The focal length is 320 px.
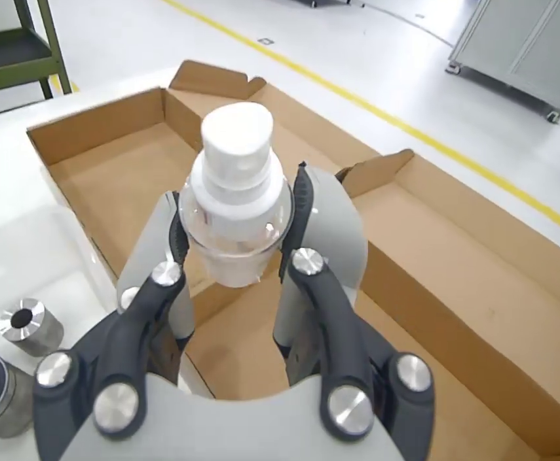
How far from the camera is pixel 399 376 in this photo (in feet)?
0.24

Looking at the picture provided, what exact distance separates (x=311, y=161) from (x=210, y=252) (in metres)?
0.41

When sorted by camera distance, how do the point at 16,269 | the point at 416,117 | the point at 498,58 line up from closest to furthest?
1. the point at 16,269
2. the point at 416,117
3. the point at 498,58

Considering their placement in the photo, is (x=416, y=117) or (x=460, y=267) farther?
(x=416, y=117)

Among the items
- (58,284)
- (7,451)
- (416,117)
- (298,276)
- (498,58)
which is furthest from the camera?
(498,58)

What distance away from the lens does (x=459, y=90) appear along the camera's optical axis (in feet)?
7.11

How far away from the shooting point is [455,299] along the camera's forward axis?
0.33 m

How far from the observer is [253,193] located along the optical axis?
0.09 meters

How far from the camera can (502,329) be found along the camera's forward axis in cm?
32.7

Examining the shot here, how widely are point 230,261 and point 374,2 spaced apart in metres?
4.26

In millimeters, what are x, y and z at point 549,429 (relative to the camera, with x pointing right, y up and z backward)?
(239, -177, -295)

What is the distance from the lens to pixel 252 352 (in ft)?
1.06

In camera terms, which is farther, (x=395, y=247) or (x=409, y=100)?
(x=409, y=100)

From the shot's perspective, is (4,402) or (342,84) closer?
(4,402)

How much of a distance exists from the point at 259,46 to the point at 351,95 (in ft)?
2.68

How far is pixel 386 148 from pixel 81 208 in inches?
58.42

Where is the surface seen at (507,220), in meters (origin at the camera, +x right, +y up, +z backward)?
(0.317, 0.013, -0.457)

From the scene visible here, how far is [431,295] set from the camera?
1.067 feet

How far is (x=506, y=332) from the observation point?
12.82 inches

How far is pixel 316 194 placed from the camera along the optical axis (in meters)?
0.11

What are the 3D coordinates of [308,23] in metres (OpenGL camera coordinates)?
(0.249, 1.839, -2.597)

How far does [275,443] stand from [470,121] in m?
2.29

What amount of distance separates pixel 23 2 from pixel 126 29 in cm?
127.6
